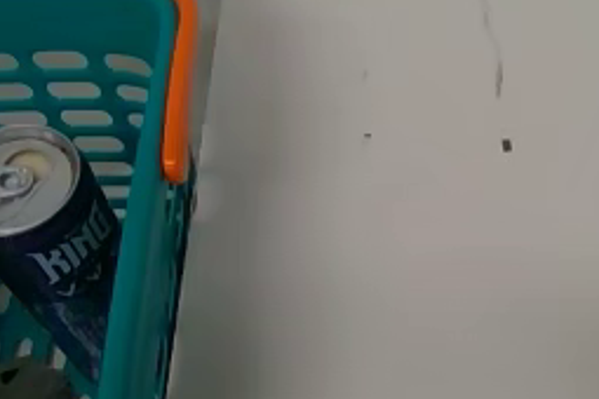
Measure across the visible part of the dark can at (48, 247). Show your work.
Actual size ~ 5.4 cm
Edge pixels: (4, 283), (107, 201)
Apparent size = sqrt((107 - 4)**2 + (283 - 201)**2) = 132 px
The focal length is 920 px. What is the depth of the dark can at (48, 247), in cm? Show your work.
Depth = focal length * actual size / apparent size = 920 * 5.4 / 132 = 37.6 cm
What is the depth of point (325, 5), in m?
0.422
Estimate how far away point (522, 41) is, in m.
0.408
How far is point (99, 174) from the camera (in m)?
0.469
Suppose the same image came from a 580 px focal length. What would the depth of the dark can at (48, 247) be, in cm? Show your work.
Depth = focal length * actual size / apparent size = 580 * 5.4 / 132 = 23.7 cm
